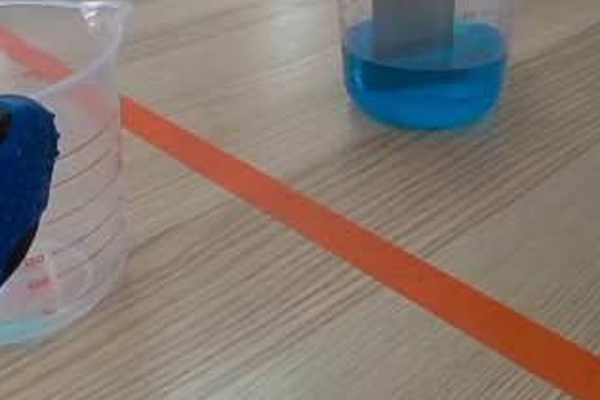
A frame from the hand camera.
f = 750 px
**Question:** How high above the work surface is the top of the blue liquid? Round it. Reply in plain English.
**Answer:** Measured up from the work surface, the highest point of the blue liquid is at 0.05 m.

